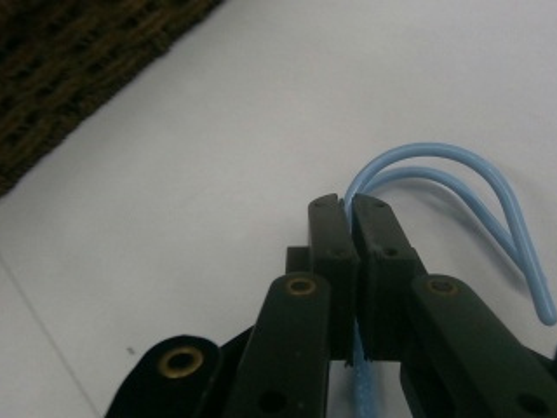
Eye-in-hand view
please estimate depth for the spot at column 204, row 53
No need to be exact. Tell me briefly.

Measured from the camera, the spot at column 204, row 53 is 187 millimetres away.

What distance is the spot at column 507, row 209 from the camera at? No need to be exact. Tell me briefly.

The distance from the camera to the spot at column 507, row 209 is 118 millimetres.

How far does the spot at column 495, row 242 lie from the point of view of this shot? No need to be exact. Tell me briefly.

From the viewpoint of this photo, the spot at column 495, row 242 is 118 millimetres away.

Distance of the spot at column 80, row 185 from the lens? No need to be exact. Tell me briefly.

The depth of the spot at column 80, row 185 is 176 millimetres.

From where the camera is, is the spot at column 333, row 213 the more distant one compared to the spot at column 220, row 230? (Y/N)

N.

How far does the spot at column 357, row 122 lie from the point of view of this shot? No need to be exact. Tell me briefly.

The depth of the spot at column 357, row 122 is 149 millimetres.

